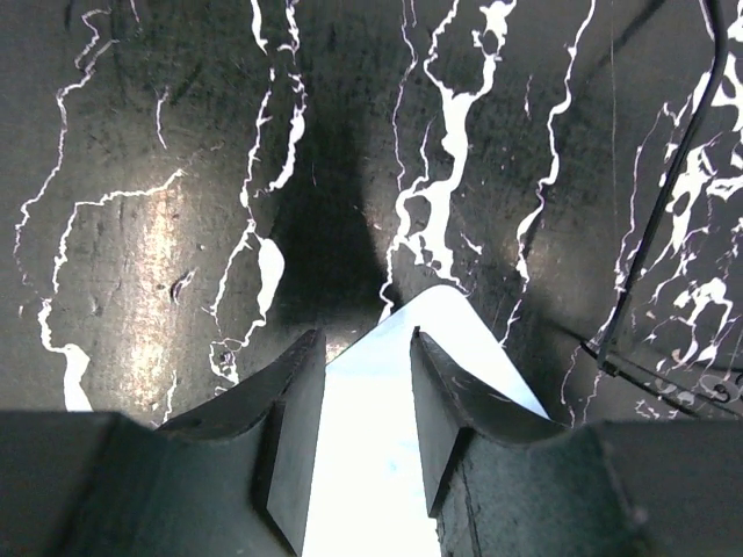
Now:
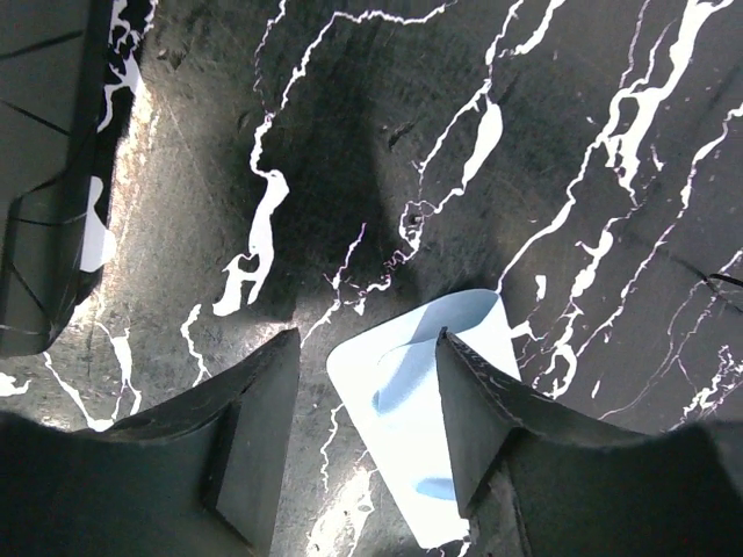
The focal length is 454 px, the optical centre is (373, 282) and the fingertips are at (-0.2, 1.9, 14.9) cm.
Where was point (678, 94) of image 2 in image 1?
[470, 179]
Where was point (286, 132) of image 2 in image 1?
[68, 311]
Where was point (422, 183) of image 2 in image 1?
[219, 324]
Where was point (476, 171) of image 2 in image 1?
[271, 300]
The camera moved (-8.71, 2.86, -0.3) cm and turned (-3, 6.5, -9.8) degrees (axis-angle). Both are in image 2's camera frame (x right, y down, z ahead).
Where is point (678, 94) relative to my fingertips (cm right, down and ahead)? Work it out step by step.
Same point in image 1: (470, 179)
Lens distortion: small
Corrected for the turn = (470, 179) rotated by (3, -6.5, 9.8) degrees = (436, 170)
Parallax in x = 436 - 678 = -242 px
Pixels from centre = 436 - 373 = 63 px
Depth = (focal length * move right - pixels from centre * move ahead) / parallax = (454 * (-8.71) - 63 * (-0.3)) / (-242) = (-3954.34 - (-18.9)) / (-242) = -3935.44 / (-242) = 16.3 cm
Right of the camera ~ 11.2 cm
Down from the camera ~ -6.8 cm
Offset = (right, down, depth) - fingertips = (11.2, -6.8, 16.3) - (-0.2, 1.9, 14.9) = (11.4, -8.7, 1.4) cm
Between the fingers? no
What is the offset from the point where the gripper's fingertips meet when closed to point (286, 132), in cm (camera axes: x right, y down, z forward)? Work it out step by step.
Same point in image 1: (68, 311)
Lens distortion: small
Corrected for the turn = (68, 311) rotated by (3, -6.5, 9.8) degrees = (-12, 227)
Parallax in x = -12 - 286 = -298 px
Pixels from centre = -12 - 373 = -385 px
Depth = (focal length * move right - pixels from centre * move ahead) / parallax = (454 * (-8.71) - (-385) * (-0.3)) / (-298) = (-3954.34 - 115.5) / (-298) = -4069.84 / (-298) = 13.7 cm
Right of the camera = (x - centre x) * depth / focal length = (286 - 373) * 13.7 / 454 = -2.6 cm
Down from the camera = (y - centre y) * depth / focal length = (132 - 282) * 13.7 / 454 = -4.5 cm
Offset = (right, down, depth) - fingertips = (-2.6, -4.5, 13.7) - (-0.2, 1.9, 14.9) = (-2.4, -6.4, -1.2) cm
Between the fingers? no
